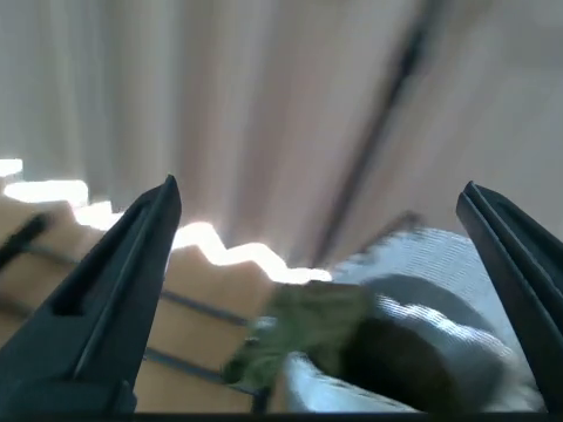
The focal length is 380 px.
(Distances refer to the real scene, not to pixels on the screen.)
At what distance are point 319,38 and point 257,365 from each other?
62.2 centimetres

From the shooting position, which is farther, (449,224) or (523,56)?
(449,224)

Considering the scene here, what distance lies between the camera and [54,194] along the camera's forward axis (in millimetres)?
1148

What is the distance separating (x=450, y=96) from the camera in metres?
0.811

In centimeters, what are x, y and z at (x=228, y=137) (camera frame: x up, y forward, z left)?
(18.4, 96.7, 13.2)

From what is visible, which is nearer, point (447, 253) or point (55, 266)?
point (447, 253)

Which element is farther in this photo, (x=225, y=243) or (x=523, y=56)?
(x=225, y=243)

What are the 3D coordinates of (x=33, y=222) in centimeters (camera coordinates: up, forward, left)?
(-3.1, 107.2, 68.2)

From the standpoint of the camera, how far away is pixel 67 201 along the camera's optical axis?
115.0 cm

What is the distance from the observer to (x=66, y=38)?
0.843 metres

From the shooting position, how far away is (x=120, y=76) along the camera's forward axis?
87.7 centimetres

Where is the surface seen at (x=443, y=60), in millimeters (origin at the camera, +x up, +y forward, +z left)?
(308, 768, -332)

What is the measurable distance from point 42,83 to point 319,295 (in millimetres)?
838

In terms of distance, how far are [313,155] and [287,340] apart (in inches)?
21.66

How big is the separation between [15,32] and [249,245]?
0.763m

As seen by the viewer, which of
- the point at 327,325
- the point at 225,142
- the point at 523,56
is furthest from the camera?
the point at 225,142

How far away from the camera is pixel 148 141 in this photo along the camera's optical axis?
100.8cm

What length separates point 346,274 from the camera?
63.3 centimetres

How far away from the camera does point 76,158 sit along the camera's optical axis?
1078 mm

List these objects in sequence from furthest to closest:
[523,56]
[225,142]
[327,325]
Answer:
[225,142] > [523,56] > [327,325]

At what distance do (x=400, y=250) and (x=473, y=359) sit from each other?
0.325m

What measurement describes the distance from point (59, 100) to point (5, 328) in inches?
21.56

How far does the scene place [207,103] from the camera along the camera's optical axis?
0.899 m
